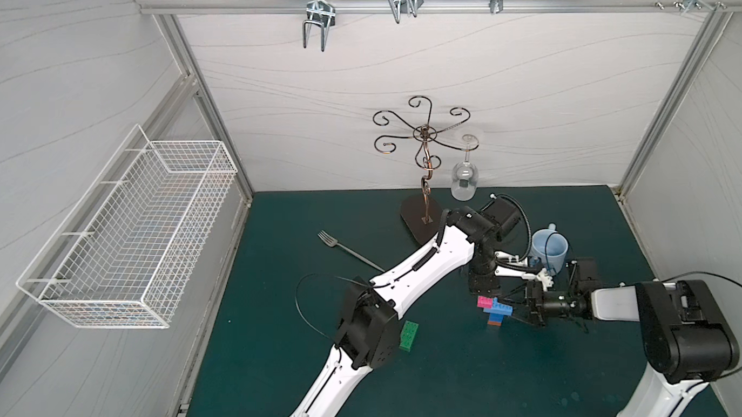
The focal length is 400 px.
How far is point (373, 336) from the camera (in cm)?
57.5
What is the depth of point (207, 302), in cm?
103.7
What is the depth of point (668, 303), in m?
0.543
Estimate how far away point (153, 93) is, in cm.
81.9
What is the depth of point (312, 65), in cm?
93.9
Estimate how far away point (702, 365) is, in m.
0.507
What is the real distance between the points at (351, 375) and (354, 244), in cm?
54.5
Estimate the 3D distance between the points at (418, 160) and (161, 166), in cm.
53.0
